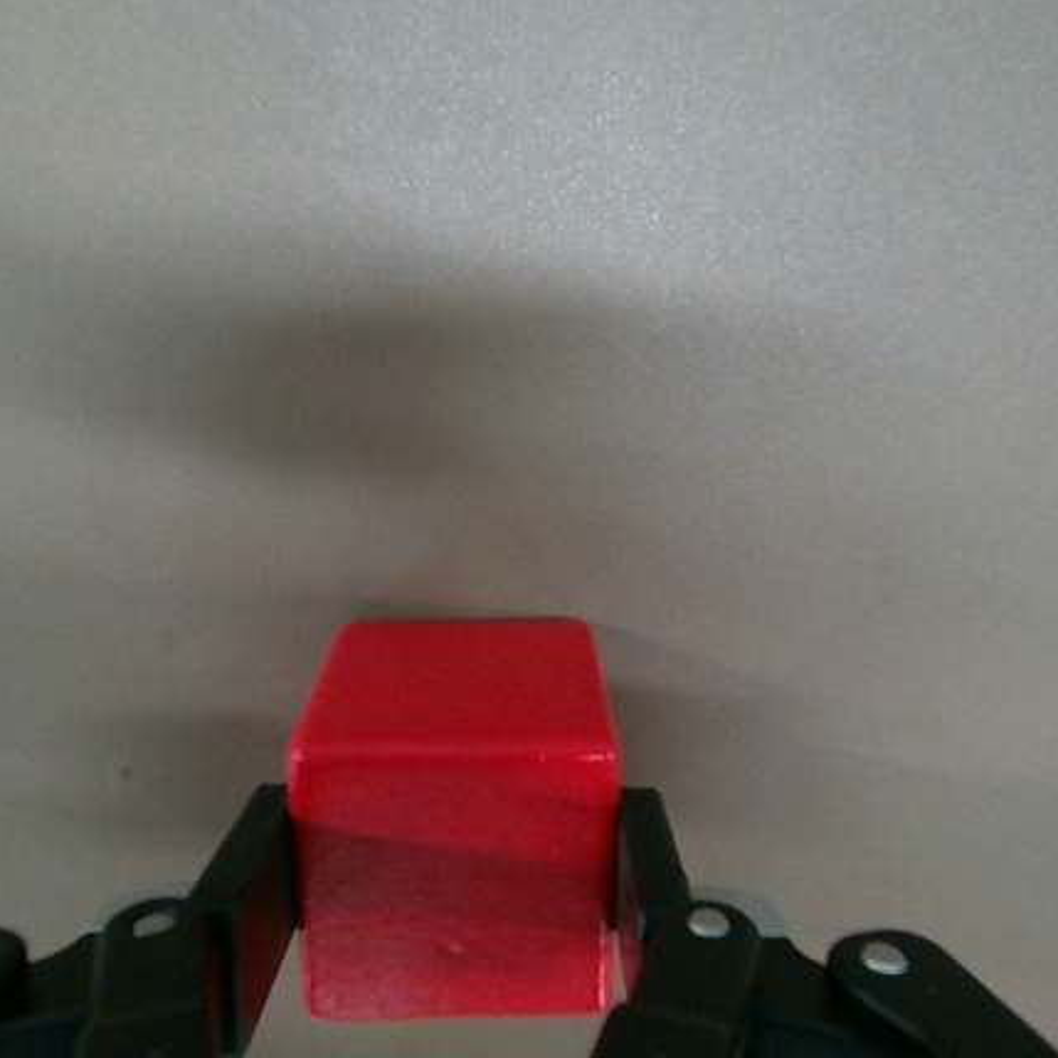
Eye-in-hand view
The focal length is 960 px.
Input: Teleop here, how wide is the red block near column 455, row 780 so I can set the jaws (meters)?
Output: It measures about 0.048 m.
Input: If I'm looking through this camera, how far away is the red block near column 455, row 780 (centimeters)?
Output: About 14.2 cm.
